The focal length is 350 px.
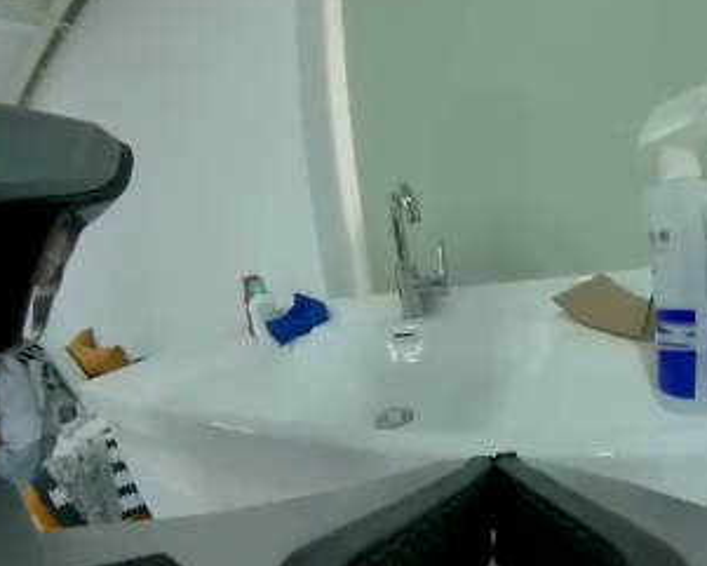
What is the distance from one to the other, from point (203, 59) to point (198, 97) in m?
0.12

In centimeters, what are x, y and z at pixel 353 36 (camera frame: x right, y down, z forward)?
(-4.9, -72.5, 96.8)

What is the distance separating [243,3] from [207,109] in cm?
33.5

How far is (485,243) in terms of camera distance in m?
0.84

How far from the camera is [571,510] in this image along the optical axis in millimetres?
61

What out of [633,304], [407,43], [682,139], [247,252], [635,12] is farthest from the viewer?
[247,252]

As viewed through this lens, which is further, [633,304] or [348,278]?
[348,278]

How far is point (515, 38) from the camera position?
0.71 meters

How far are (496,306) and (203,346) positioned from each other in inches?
27.02

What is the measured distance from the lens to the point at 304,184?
0.91 meters

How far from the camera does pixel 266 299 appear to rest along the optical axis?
925mm

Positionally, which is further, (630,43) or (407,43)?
(407,43)

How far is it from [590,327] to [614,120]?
0.55 metres

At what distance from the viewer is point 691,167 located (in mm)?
163

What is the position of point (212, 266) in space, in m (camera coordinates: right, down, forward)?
(-0.449, -0.051, 1.183)

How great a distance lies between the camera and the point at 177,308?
4.486ft

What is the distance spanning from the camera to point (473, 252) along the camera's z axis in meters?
0.86

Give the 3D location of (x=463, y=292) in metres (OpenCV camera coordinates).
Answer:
(0.221, 0.020, 0.700)

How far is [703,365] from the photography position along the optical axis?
6.49 inches

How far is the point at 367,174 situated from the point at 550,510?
100.3 cm

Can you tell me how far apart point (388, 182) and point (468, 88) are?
32.9 cm

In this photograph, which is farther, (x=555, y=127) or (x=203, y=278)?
(x=203, y=278)

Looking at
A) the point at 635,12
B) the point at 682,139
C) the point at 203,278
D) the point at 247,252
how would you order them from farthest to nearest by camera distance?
the point at 203,278, the point at 247,252, the point at 635,12, the point at 682,139
